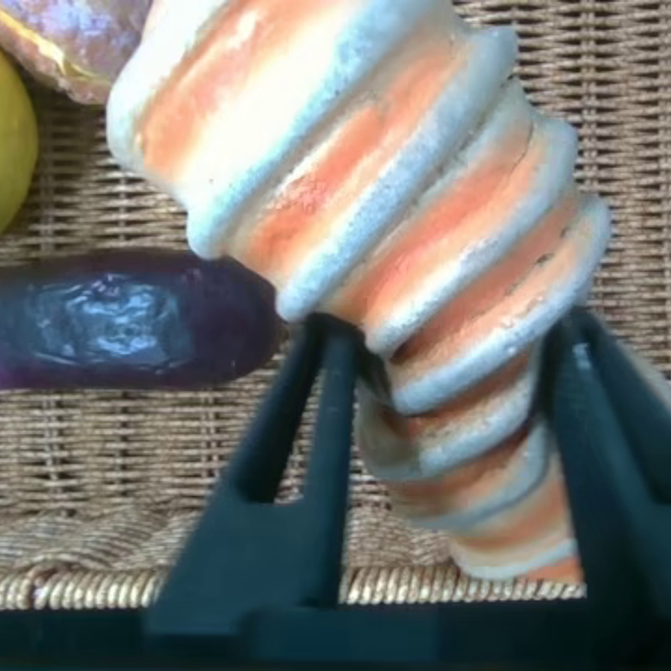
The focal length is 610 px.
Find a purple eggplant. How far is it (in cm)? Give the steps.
Pixel: (56, 321)
Endpoints: (45, 260), (48, 388)
Size in the image = √((48 - 45)² + (388 - 260)²) = 128 px
Real size ≈ 3.7 cm
Distance from the camera = focal length · real size / size in the image = 610 · 3.7 / 128 = 17.6 cm
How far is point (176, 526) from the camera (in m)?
0.193
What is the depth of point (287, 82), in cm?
8.6
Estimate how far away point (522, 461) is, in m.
0.113
